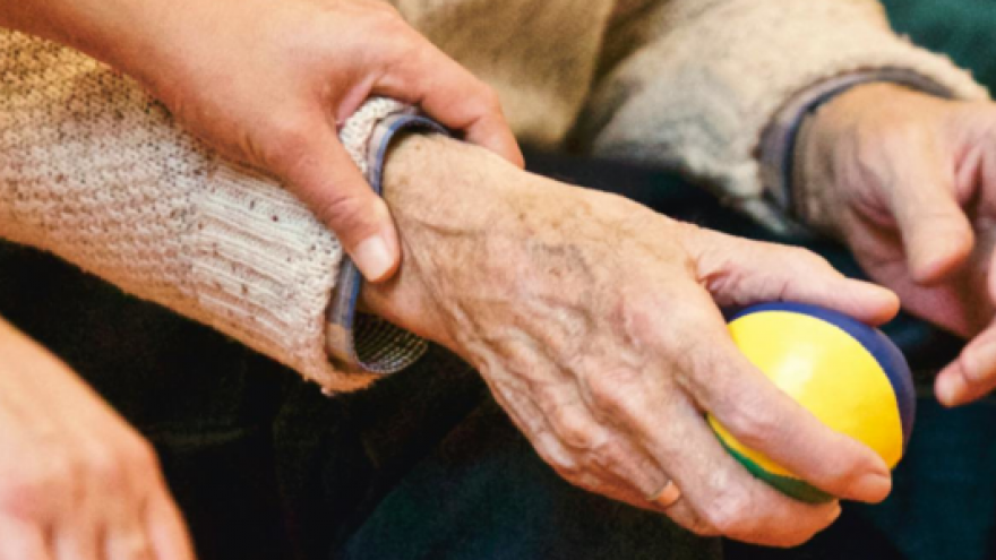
Let me know the depth of the yellow ball seen at (825, 382). I need it in centimeters.
Answer:
It's about 36.5 centimetres away.
quick check: the point at (865, 42) or the point at (423, 80) closer to cam?
Answer:
The point at (423, 80) is closest.
What is the distance between the camera and the point at (17, 101)? I need it in centimeters.
Answer:
45.9 centimetres.
Can you tell how far the point at (916, 105) is from the camera? I need it in centimeters.
Answer:
50.2 centimetres, roughly.
Quick check: how far is the point at (865, 42) from the yellow ball seen at (825, 382)? I need it in centimeters.
Answer:
approx 22.0 centimetres
Not the pixel distance, the real one: how far is the point at (423, 80) from the point at (17, 101)? I need it in centimeters.
Answer:
Looks like 15.3 centimetres.
